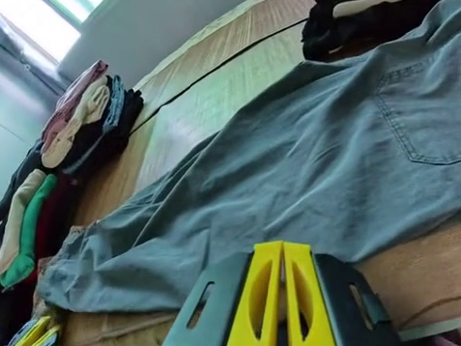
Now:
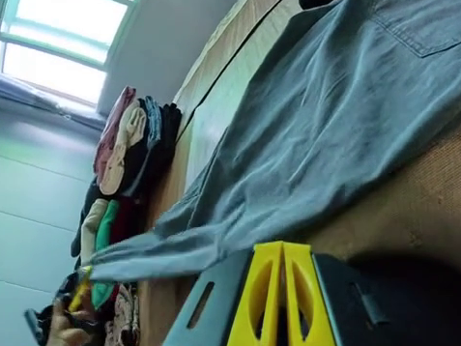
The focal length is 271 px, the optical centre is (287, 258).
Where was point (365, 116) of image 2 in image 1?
[353, 197]
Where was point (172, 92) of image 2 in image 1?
[138, 76]
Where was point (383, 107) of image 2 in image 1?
[370, 194]
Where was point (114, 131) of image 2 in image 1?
[74, 103]
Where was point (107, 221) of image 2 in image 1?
[40, 196]
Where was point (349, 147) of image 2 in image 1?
[335, 222]
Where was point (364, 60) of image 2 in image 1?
[360, 140]
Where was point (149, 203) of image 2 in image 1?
[86, 187]
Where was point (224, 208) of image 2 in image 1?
[185, 230]
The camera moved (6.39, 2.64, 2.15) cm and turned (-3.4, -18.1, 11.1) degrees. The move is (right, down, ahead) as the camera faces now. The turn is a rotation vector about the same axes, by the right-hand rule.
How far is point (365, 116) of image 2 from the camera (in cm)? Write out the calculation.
Same point in image 1: (353, 197)
Lens distortion: too large to triangulate
Depth by eye ≈ 21.3 cm
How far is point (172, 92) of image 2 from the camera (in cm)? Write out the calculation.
Same point in image 1: (138, 76)
Lens distortion: too large to triangulate
Depth by eye ≈ 207.5 cm
